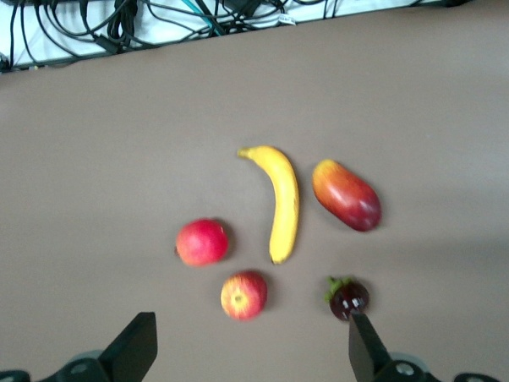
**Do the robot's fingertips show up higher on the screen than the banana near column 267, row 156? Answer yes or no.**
no

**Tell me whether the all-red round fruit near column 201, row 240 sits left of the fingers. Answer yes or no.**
yes

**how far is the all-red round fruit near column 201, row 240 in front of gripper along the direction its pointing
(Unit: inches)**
12.8 in

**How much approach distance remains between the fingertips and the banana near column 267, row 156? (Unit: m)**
0.339 m

